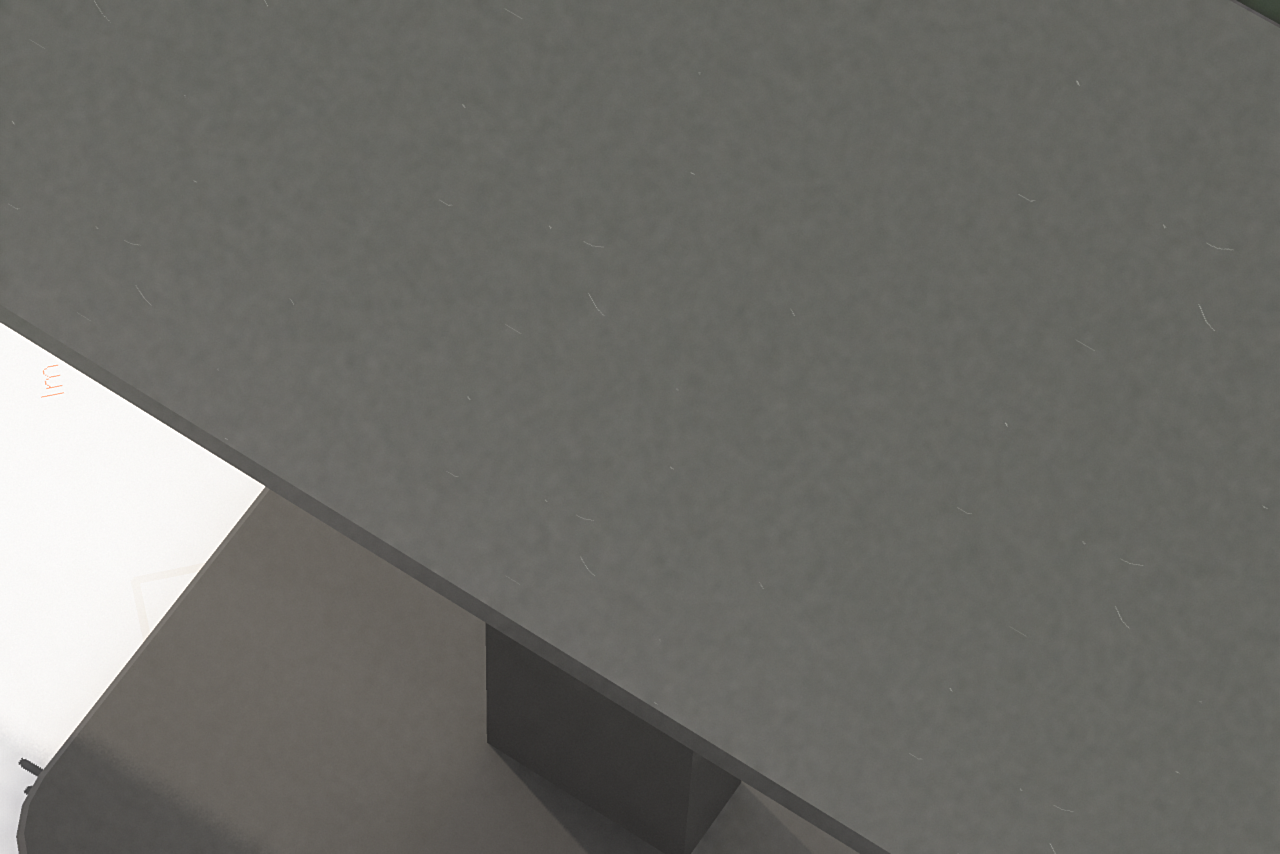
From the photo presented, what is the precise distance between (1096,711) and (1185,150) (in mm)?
194

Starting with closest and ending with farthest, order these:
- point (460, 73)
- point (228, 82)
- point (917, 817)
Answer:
point (460, 73) → point (228, 82) → point (917, 817)

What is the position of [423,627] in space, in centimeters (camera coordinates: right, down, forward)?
(-5.1, 4.8, 110.4)

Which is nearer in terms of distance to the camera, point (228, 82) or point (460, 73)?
point (460, 73)

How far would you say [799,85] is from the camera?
737 millimetres

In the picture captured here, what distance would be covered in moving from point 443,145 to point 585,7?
7.8 centimetres

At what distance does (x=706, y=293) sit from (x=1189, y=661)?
10.7 centimetres

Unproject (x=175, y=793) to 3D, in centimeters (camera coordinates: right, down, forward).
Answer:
(-10.8, 8.5, 108.3)

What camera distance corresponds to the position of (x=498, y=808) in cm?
108.3

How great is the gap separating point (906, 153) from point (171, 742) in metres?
0.403

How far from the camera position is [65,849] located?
1076mm

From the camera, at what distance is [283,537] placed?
1113 millimetres

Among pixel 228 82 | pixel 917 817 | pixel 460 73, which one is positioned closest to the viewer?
pixel 460 73

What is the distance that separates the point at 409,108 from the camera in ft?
2.708

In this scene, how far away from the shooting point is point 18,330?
1.030 m

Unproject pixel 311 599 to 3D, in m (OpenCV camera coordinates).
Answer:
(-0.078, 0.041, 1.106)

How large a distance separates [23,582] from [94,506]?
0.026 metres

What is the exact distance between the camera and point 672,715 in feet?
3.214

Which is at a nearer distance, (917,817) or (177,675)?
(917,817)

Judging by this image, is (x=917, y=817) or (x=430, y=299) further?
(x=917, y=817)

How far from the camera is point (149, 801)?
108.2cm

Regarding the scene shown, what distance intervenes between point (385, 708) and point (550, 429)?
0.209 meters

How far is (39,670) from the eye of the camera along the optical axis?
1.107m
